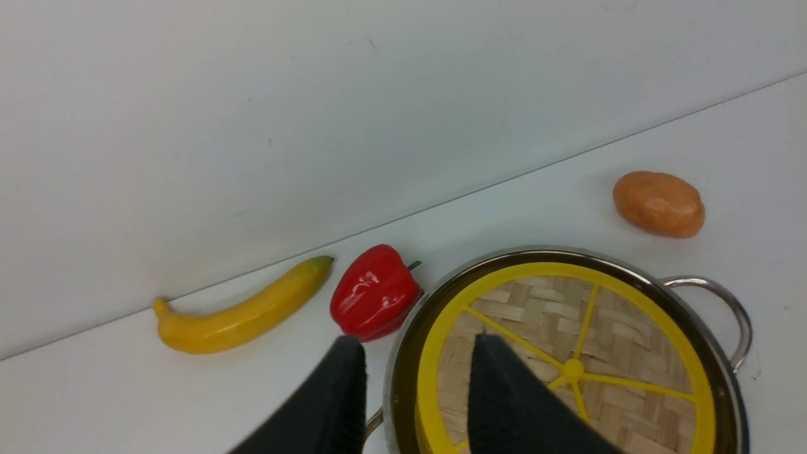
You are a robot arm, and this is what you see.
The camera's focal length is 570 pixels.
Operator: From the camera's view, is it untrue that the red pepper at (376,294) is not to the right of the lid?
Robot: no
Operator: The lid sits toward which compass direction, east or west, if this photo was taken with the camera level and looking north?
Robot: east
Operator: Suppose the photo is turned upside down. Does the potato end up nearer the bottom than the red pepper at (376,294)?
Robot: yes
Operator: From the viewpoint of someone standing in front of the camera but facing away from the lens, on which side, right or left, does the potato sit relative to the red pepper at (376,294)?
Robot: right
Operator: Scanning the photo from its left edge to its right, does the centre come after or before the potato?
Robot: before
